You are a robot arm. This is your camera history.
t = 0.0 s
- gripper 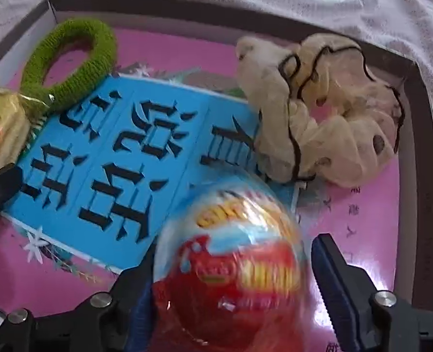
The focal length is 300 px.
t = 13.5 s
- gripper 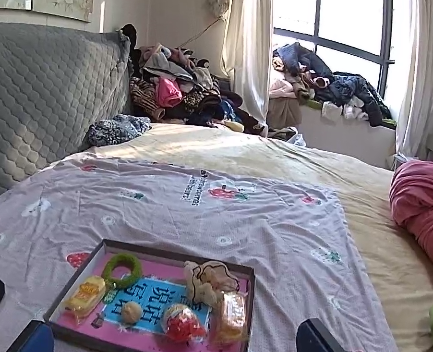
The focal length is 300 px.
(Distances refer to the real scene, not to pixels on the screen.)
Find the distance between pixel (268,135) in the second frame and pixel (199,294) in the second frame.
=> 211.2 centimetres
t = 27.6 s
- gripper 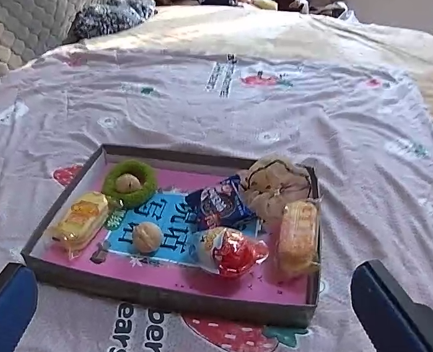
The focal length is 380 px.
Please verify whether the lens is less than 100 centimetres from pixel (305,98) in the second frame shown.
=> No
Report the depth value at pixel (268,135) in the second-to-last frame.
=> 243.3 centimetres
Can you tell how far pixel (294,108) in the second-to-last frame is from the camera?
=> 272.3 centimetres
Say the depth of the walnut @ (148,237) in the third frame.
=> 39.7 centimetres
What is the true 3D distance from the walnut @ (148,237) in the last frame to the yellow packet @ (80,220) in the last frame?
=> 8.5 centimetres
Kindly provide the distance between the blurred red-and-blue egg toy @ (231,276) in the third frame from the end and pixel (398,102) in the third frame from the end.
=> 14.1 centimetres
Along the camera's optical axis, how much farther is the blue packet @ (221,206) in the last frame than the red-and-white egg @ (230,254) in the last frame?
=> 7.8 centimetres
